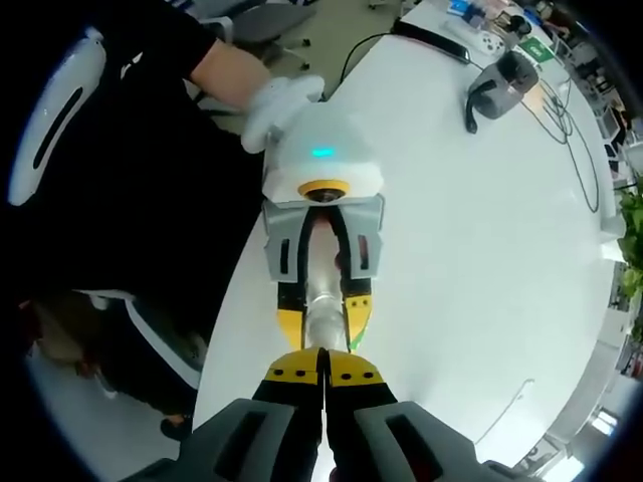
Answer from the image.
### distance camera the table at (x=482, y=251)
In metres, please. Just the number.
0.233

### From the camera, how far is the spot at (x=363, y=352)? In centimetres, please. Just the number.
23.2

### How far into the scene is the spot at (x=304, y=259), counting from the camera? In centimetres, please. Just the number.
16.5

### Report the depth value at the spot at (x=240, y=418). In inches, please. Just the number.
1.8

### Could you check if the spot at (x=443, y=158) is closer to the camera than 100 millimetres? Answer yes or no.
No.

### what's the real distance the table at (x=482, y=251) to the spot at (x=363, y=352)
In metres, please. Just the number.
0.204

